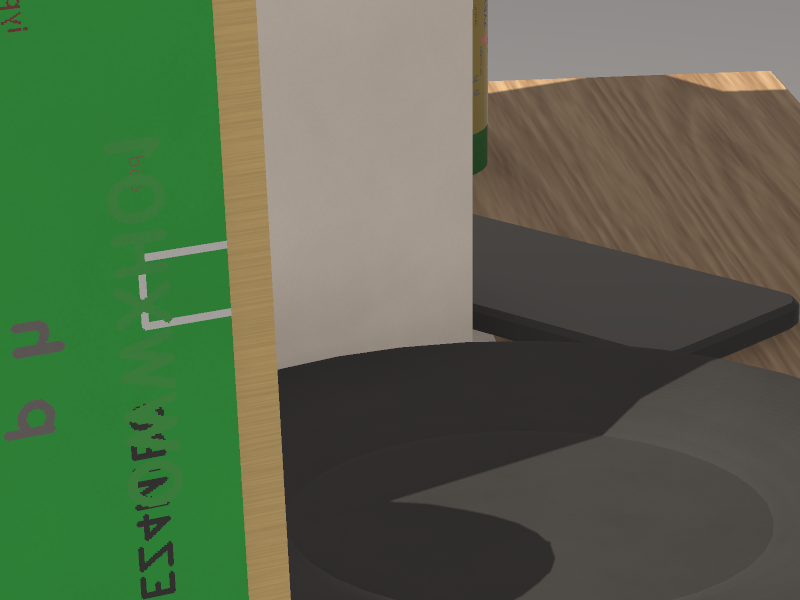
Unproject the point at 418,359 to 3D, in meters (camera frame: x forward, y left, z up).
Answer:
(0.966, -0.005, -0.017)

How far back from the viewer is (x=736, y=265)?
109.4 centimetres

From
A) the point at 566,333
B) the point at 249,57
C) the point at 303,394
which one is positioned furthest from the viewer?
the point at 566,333

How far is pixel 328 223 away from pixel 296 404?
0.190 feet

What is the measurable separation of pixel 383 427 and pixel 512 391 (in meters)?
0.04

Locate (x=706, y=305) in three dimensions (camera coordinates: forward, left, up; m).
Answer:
(1.026, -0.094, -0.002)

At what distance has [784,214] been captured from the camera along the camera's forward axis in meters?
1.15

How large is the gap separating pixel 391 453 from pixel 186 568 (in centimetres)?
28.9

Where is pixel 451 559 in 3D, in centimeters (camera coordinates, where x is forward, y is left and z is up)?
(85.0, -1.3, -6.6)

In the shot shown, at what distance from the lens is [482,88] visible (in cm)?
119.0

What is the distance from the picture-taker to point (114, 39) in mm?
606

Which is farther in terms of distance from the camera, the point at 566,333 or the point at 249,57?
the point at 566,333

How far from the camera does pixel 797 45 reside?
5051 mm

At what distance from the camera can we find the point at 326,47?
94.6 centimetres

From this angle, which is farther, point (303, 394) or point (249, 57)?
point (303, 394)

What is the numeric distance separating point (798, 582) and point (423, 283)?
0.686ft

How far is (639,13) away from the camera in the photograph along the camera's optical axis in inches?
206.62

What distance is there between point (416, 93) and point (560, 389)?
9.6 cm

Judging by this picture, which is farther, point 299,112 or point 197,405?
point 299,112

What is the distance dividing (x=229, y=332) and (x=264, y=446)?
0.02 metres

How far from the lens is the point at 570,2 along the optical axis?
5320 millimetres

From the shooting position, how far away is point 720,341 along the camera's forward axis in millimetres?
1000

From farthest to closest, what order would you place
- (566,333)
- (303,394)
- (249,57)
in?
(566,333)
(303,394)
(249,57)
